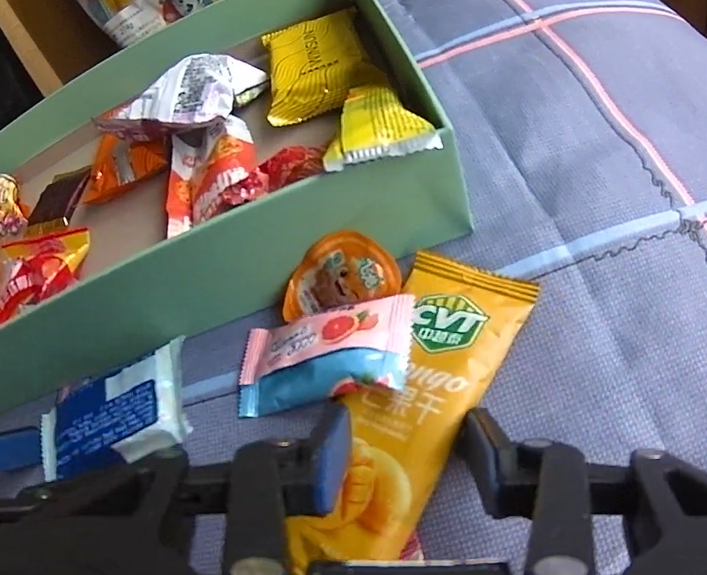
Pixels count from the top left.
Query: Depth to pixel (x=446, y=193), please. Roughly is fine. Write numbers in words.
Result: One hundred ninety millimetres.
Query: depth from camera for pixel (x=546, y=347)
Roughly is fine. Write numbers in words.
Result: One hundred seventy-two millimetres.
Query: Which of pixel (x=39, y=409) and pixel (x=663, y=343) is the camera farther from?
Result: Pixel (x=39, y=409).
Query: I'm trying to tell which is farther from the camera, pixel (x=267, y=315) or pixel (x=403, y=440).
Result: Pixel (x=267, y=315).
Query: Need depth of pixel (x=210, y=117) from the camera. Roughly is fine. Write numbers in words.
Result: Two hundred sixty-seven millimetres.
